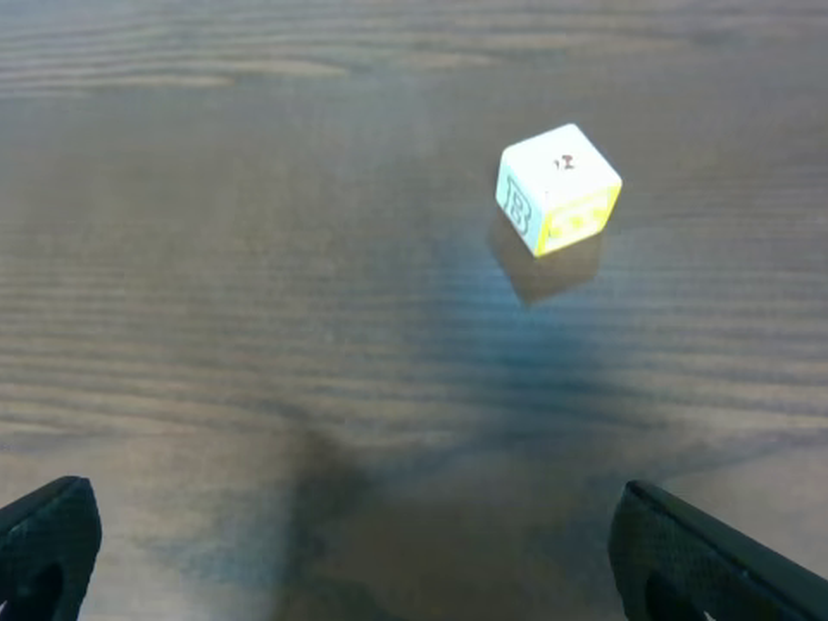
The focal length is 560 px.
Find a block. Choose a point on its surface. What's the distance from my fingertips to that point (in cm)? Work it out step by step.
Where the fingertips would meet: pixel (343, 509), depth ≈ 9.5 cm
Block: pixel (558, 190), depth ≈ 19.0 cm
Forward = object depth − fingertip depth = 19.0 − 9.5 = 9.5 cm
Right of the fingertips ≈ 7.2 cm
Down from the fingertips ≈ -7.5 cm
Distance = √(forward² + right² + down²) = √(9.5² + 7.2² + (-7.5)²) = 14.1 cm
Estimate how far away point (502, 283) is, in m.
0.209
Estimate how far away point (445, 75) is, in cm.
26.8
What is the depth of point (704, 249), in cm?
20.6
